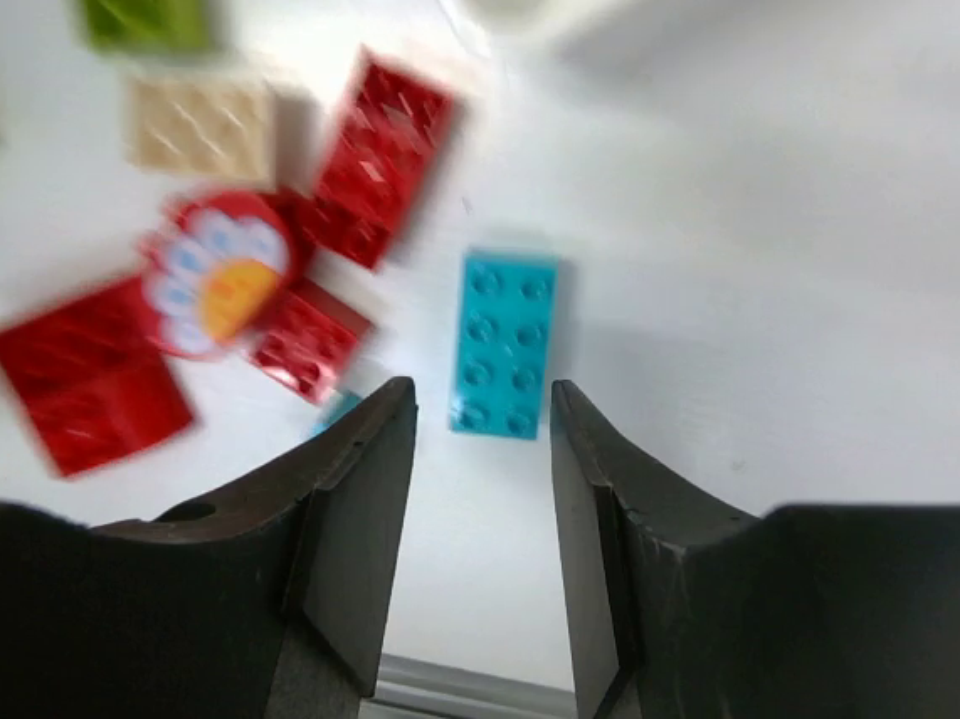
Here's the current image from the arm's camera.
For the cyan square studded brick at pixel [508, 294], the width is 3.0 centimetres.
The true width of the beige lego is 3.0 centimetres.
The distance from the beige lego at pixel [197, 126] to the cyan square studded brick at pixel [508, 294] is 11.2 centimetres.
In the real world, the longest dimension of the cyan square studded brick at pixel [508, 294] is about 6.1 centimetres.
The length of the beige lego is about 4.6 centimetres.
